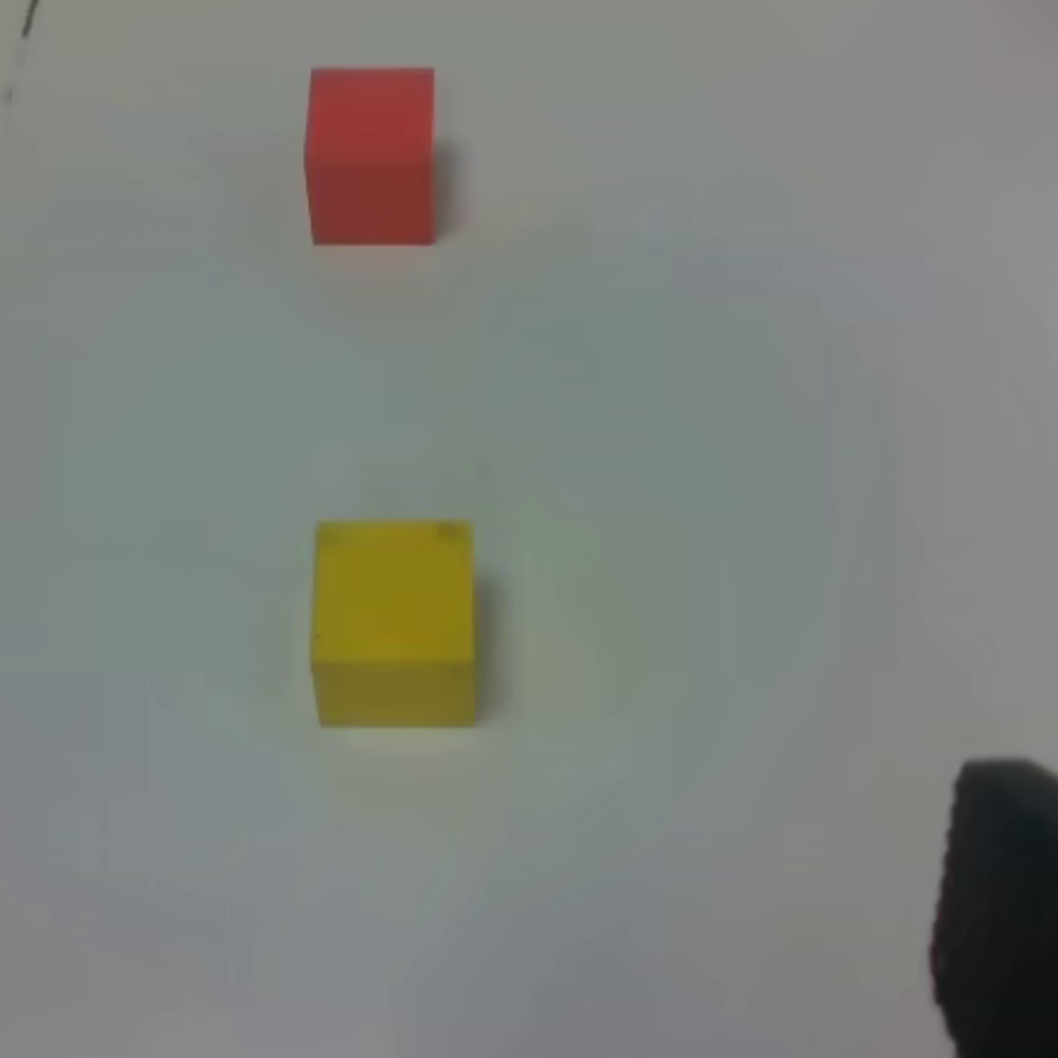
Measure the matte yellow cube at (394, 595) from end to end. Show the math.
True size ≈ 5.2 cm
Opposite edges: (394, 521), (394, 726)
Size in the image = 726 - 521 = 205 px
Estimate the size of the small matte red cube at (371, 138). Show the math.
True size ≈ 5.4 cm
Opposite edges: (371, 71), (371, 244)
Size in the image = 244 - 71 = 173 px
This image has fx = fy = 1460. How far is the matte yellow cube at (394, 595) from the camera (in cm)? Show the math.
Distance from the camera = focal length * true size / size in the image = 1460 * 5.2 / 205 = 37.0 cm
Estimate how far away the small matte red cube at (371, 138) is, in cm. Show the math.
Distance from the camera = focal length * true size / size in the image = 1460 * 5.4 / 173 = 45.6 cm
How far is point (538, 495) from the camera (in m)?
0.421
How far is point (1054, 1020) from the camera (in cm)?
10.2
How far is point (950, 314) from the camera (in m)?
0.455
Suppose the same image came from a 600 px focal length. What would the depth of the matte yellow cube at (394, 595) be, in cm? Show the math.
Distance from the camera = focal length * true size / size in the image = 600 * 5.2 / 205 = 15.2 cm
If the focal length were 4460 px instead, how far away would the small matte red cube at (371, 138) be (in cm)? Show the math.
Distance from the camera = focal length * true size / size in the image = 4460 * 5.4 / 173 = 139.2 cm
